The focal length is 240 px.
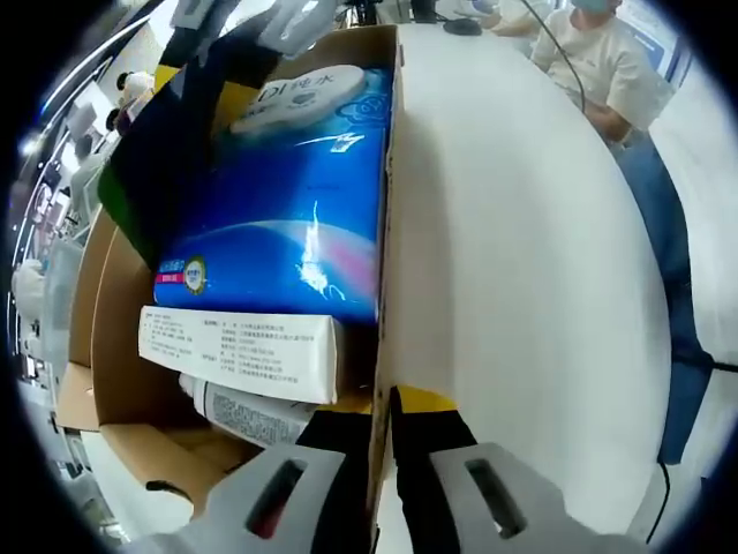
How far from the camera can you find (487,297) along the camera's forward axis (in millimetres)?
137

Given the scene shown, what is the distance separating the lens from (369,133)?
10.3 centimetres

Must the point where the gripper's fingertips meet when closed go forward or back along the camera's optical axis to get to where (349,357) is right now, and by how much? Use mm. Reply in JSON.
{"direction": "back", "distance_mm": 46}

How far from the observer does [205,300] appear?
0.281 feet

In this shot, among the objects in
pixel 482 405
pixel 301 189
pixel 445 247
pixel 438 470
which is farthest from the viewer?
pixel 445 247

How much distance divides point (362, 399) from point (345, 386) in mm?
11

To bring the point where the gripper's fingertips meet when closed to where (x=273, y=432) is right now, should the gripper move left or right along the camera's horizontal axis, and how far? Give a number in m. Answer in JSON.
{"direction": "left", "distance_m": 0.045}

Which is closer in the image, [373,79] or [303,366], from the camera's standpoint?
[303,366]

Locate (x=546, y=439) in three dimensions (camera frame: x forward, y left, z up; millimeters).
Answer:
(105, -107, -103)

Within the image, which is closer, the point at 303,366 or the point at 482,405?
the point at 303,366

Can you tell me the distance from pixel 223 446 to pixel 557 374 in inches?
8.05

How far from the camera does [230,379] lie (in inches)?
2.61

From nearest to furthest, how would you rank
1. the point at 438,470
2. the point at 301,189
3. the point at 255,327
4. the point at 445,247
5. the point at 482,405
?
the point at 438,470 < the point at 255,327 < the point at 301,189 < the point at 482,405 < the point at 445,247

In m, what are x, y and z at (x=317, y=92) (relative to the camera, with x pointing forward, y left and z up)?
(0.112, 0.039, 0.113)

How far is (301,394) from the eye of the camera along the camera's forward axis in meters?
0.063

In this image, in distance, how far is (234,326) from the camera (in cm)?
7.2

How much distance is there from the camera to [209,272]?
0.086m

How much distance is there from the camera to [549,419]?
109mm

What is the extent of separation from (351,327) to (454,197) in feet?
0.408

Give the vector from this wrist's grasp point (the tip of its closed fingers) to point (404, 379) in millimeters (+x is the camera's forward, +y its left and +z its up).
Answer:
(4, -16, -5)

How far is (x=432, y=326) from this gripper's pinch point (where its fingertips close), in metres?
0.042

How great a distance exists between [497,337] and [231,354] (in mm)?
135

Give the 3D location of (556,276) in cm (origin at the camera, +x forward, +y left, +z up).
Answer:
(13.6, -12.0, 0.2)

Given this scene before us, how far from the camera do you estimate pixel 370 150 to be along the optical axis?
3.83 inches

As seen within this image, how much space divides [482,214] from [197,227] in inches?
6.79

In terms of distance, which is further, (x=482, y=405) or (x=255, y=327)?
(x=482, y=405)

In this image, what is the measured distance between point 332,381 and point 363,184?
7.2cm
